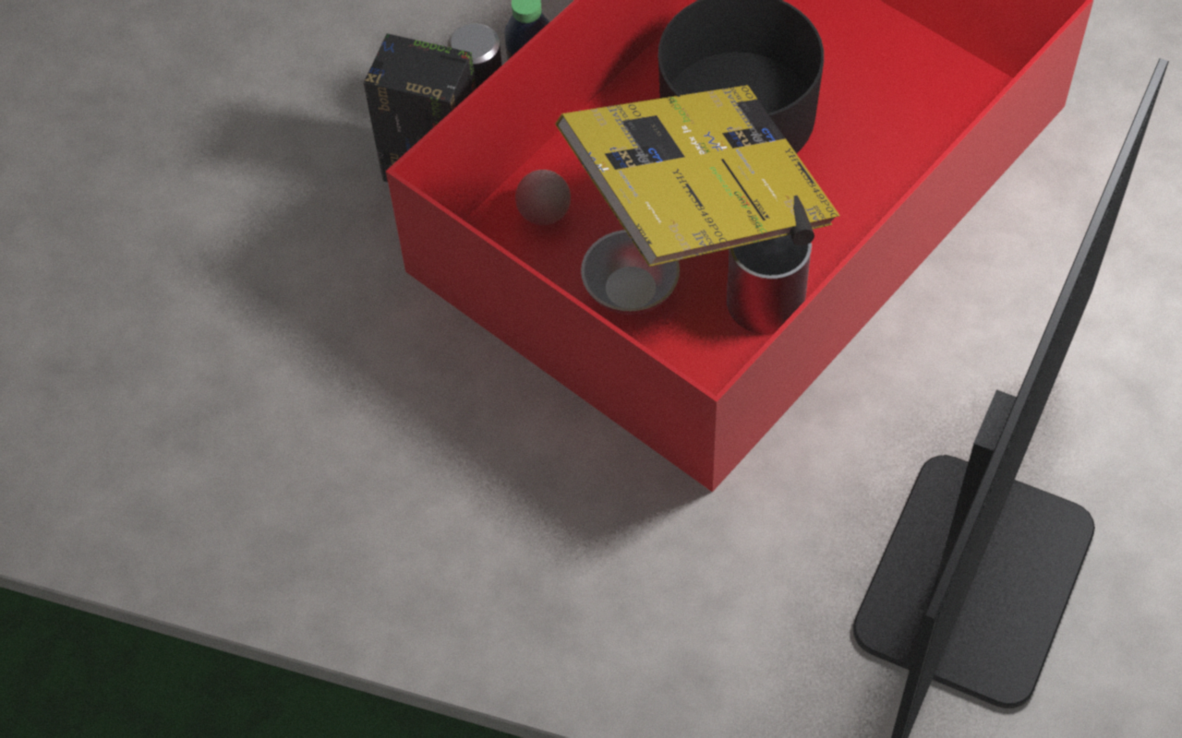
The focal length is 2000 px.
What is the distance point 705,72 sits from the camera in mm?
2151

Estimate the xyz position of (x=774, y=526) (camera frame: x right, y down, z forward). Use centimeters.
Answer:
(17.2, 14.8, 187.6)

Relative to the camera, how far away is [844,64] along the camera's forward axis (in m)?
2.160

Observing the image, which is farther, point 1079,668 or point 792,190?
point 792,190

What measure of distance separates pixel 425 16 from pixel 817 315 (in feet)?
2.103

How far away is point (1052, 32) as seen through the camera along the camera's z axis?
6.728ft

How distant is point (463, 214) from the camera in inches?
81.07

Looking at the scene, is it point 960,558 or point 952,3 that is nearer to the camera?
point 960,558

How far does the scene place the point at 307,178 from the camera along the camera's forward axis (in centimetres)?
210.5

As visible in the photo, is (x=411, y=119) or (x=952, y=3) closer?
(x=411, y=119)

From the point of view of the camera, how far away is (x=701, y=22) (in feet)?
6.926

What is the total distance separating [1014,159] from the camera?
208.3 cm

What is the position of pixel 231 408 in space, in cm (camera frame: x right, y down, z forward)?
(-35.3, 3.9, 196.1)

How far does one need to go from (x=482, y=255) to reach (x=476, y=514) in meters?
0.244

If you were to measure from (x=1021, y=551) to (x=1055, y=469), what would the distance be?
101 millimetres

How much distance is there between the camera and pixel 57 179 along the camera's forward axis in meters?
2.115

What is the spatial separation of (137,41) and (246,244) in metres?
0.312

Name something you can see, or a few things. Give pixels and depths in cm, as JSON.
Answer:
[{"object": "monitor", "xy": [1023, 537], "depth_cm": 185.2}, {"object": "mug", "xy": [765, 293], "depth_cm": 192.2}]
